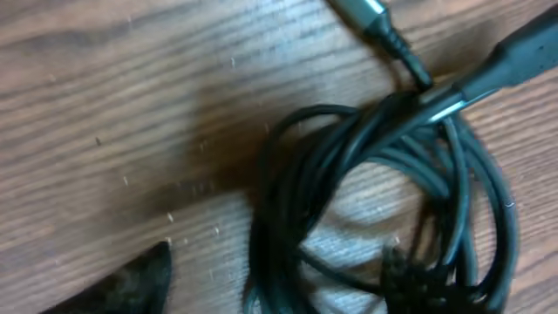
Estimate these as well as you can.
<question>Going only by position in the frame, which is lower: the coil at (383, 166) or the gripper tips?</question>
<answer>the gripper tips</answer>
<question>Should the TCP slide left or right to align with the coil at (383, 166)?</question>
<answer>right</answer>
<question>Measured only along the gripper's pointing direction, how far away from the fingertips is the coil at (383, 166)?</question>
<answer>3.4 centimeters</answer>
